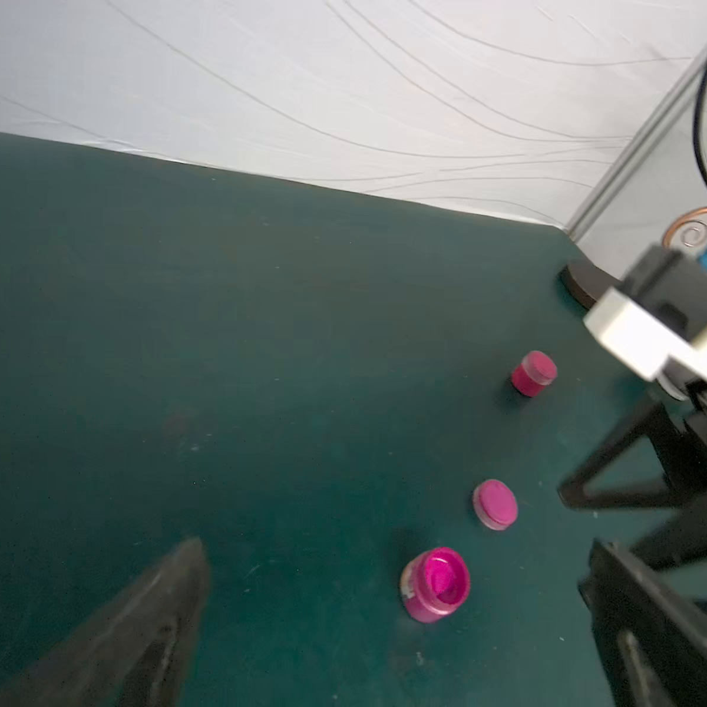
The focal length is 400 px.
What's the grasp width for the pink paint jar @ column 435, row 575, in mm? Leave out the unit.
42
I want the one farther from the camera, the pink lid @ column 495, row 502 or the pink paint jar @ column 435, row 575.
pink lid
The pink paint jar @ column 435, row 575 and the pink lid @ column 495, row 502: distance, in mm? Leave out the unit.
85
